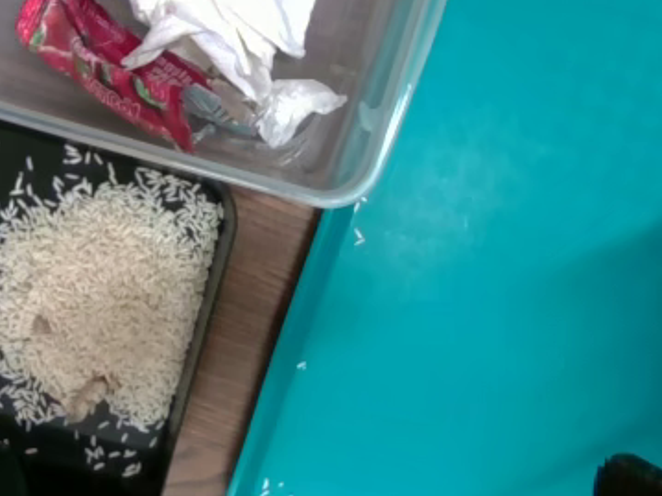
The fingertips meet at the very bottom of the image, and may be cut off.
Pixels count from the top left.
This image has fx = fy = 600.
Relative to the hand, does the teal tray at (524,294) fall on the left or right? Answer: right
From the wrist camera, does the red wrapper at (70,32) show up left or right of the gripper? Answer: left
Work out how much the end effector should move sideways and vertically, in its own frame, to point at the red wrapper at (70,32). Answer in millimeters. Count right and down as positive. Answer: [-103, -50]
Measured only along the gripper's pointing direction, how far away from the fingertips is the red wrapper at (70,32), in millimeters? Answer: 198
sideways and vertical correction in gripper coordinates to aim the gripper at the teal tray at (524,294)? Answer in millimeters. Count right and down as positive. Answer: [117, 88]
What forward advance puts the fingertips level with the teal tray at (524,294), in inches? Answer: 8.7
